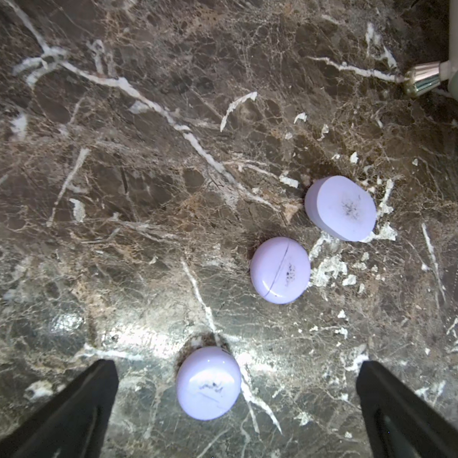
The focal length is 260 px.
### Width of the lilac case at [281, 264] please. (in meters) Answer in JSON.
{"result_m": 0.048}

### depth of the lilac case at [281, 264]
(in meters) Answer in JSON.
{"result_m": 0.195}

